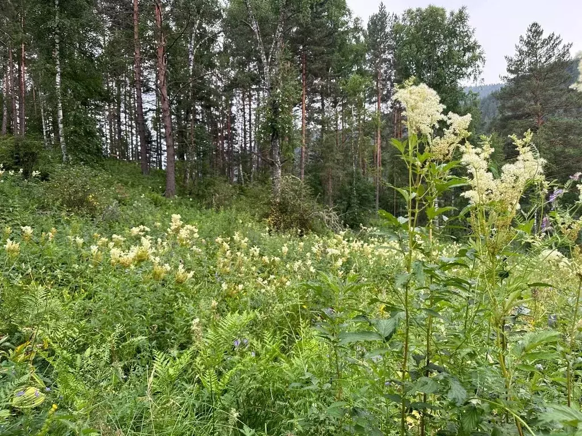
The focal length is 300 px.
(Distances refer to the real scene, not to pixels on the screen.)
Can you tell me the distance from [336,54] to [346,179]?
25.6 ft

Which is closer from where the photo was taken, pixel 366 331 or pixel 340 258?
pixel 366 331

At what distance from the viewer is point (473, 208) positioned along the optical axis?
4.00 ft

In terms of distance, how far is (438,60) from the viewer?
17.2 m

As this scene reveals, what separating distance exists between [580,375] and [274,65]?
44.7 ft

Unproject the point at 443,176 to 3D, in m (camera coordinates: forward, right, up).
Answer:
(1.33, 0.67, 0.19)

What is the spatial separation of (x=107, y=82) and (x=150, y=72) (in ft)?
19.3

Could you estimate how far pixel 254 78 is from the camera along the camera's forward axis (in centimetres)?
1862

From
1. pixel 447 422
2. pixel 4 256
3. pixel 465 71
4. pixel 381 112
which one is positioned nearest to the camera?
pixel 447 422

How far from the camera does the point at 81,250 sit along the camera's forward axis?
325cm

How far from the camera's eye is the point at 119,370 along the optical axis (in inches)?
62.7

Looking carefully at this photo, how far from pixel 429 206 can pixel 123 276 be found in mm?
2530

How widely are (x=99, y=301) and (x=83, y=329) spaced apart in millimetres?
400

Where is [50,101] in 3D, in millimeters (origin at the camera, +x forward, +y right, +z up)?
(11734, -9385, 4542)

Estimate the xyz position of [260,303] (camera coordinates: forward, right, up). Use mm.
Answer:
(2887, -292, -822)

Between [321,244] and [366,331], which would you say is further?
[321,244]

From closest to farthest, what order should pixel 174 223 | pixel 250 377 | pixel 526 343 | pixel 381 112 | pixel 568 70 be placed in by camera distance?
pixel 526 343 < pixel 250 377 < pixel 174 223 < pixel 381 112 < pixel 568 70

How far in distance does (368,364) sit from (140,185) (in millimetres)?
12268

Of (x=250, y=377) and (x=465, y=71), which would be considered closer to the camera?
(x=250, y=377)

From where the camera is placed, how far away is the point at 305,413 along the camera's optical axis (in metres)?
1.57

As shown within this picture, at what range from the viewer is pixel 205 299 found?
270 cm

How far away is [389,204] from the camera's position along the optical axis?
23.1 m

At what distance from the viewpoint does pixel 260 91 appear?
23.4m
